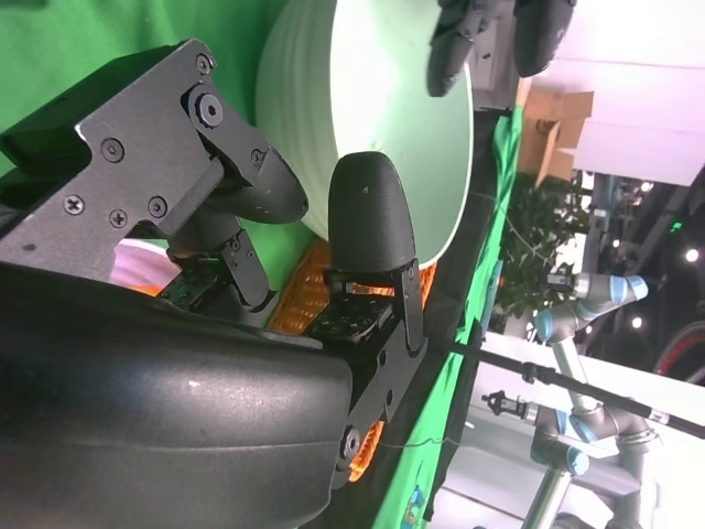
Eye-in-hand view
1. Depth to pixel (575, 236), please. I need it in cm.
442
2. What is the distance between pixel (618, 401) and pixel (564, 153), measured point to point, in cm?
203
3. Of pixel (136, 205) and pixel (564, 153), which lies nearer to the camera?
pixel (136, 205)
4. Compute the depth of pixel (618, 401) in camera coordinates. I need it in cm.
83
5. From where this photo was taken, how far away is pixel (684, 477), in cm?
160
